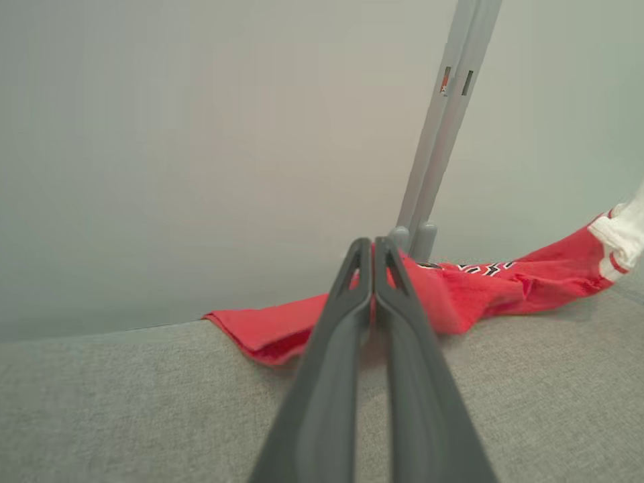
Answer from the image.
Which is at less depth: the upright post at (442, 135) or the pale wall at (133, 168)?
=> The pale wall is nearer.
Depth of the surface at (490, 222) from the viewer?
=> Close to 61.0 cm.
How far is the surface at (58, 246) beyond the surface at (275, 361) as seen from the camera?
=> The surface at (58, 246) is farther by 24.0 cm.
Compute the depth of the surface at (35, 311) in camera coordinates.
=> Roughly 47.9 cm from the viewpoint.
